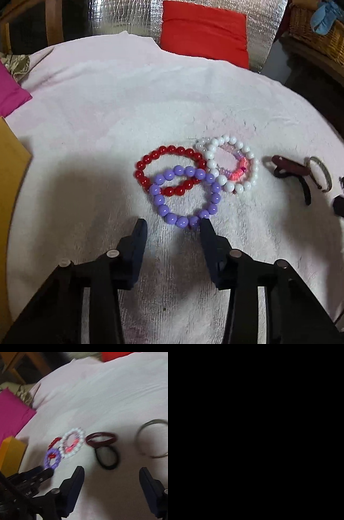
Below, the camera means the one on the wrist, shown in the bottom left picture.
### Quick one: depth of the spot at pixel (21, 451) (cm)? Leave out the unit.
35.4

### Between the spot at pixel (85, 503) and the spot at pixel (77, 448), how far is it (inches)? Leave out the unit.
4.1

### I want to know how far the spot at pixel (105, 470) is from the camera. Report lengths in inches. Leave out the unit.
6.6

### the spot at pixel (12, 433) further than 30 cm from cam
Yes.

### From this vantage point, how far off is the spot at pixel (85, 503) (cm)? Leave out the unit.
15.4

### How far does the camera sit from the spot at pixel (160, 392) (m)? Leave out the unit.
0.185

